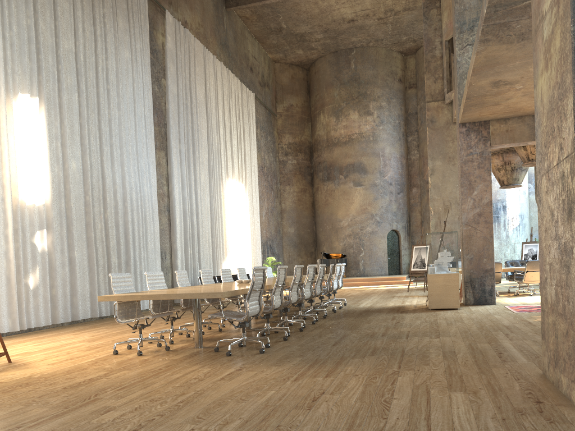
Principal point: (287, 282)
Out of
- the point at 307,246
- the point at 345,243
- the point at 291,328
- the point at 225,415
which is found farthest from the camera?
the point at 307,246

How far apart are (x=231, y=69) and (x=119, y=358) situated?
54.5ft

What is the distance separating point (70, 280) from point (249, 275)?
27.8 ft

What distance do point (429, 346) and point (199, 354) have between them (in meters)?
2.73

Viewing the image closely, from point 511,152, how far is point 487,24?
1339 cm

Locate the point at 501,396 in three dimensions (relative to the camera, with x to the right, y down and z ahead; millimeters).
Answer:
(1537, 821, 3541)

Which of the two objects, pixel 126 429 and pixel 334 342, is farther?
pixel 334 342

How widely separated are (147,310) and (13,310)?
462cm

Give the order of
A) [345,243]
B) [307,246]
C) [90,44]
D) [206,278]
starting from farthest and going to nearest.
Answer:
[307,246], [345,243], [90,44], [206,278]

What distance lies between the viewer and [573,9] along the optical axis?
9.89ft

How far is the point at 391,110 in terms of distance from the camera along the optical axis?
24.5m

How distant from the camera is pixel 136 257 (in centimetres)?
1246

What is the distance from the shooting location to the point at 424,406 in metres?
3.40

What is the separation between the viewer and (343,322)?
8503 millimetres

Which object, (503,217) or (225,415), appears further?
(503,217)

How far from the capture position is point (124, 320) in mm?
6198

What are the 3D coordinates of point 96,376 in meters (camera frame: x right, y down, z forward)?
(-1.90, 0.94, 4.92)

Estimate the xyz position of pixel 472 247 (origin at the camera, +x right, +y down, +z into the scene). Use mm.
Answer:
(3916, -741, 10445)

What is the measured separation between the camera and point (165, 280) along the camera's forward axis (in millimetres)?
14170

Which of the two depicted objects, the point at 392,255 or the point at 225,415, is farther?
the point at 392,255

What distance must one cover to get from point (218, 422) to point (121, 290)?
3.61m

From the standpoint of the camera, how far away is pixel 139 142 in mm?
12850

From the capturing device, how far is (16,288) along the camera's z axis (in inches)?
345
